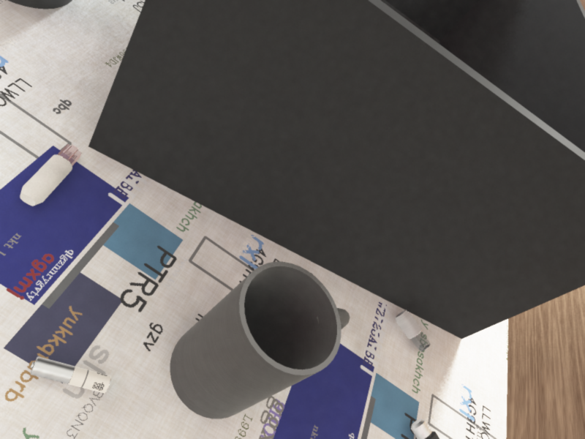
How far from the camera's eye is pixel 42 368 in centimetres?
28.8

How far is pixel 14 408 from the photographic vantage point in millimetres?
279

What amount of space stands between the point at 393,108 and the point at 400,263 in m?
0.16

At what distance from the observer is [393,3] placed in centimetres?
85.6

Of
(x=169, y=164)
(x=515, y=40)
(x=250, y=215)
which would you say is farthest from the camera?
(x=515, y=40)

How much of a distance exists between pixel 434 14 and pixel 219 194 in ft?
2.09

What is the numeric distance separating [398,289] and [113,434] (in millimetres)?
274

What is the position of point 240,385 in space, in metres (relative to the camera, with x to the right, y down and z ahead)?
(-0.030, 0.094, 0.284)

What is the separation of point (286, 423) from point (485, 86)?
0.870 ft

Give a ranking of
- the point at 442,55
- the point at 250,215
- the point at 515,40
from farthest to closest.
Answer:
the point at 515,40 > the point at 250,215 > the point at 442,55

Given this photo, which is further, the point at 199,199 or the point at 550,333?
the point at 550,333

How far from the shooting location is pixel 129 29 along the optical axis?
485mm

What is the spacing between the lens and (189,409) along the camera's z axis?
1.085 feet

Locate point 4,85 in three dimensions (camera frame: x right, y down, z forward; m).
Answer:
(-0.220, -0.103, 0.380)

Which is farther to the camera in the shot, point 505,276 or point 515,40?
point 515,40

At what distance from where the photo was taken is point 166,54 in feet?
1.04

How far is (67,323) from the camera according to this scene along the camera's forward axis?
0.32 metres

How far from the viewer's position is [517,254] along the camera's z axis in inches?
15.89

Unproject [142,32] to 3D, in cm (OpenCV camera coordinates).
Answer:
(-9.3, -11.6, 30.9)

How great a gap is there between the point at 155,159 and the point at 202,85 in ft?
0.29

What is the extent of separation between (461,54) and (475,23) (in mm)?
59

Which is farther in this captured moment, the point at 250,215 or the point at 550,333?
the point at 550,333

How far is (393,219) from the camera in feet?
1.30
